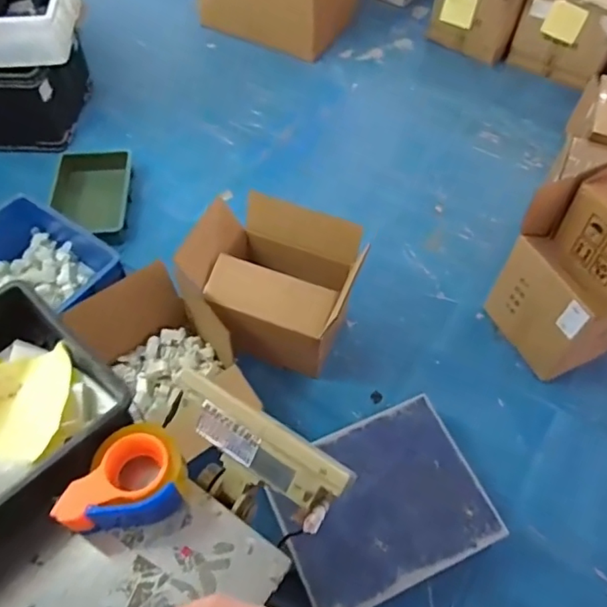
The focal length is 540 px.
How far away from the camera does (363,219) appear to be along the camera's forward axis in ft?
6.78

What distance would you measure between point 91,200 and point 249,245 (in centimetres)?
78.4

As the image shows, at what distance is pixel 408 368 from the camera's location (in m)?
1.67

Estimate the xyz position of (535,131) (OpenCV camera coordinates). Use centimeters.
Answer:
(107.7, -79.8, 248.8)

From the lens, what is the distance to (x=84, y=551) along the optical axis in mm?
662

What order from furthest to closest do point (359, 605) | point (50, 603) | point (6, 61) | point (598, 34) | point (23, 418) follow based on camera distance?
point (598, 34) > point (6, 61) > point (359, 605) > point (23, 418) > point (50, 603)

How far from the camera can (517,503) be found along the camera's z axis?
1511 millimetres

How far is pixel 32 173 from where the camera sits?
2.04 metres

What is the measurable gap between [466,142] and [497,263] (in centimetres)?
67.4

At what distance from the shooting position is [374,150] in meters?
2.28

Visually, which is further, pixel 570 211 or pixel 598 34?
pixel 598 34

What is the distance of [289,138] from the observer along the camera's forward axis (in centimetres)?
221.6

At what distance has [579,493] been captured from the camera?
148.4 centimetres

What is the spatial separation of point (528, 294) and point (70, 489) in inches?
52.72

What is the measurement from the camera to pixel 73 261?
156.3cm

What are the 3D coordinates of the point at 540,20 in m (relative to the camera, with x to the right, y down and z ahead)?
(1.031, -1.232, 2.334)

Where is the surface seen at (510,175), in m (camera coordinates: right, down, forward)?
(0.835, -0.517, 2.166)

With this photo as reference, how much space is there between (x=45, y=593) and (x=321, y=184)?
1.77 meters

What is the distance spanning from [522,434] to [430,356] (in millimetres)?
340

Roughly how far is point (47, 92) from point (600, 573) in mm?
2398

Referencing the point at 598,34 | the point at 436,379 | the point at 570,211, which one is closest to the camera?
the point at 570,211

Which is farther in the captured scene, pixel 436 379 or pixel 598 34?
pixel 598 34

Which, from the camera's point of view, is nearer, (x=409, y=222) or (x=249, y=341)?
(x=249, y=341)
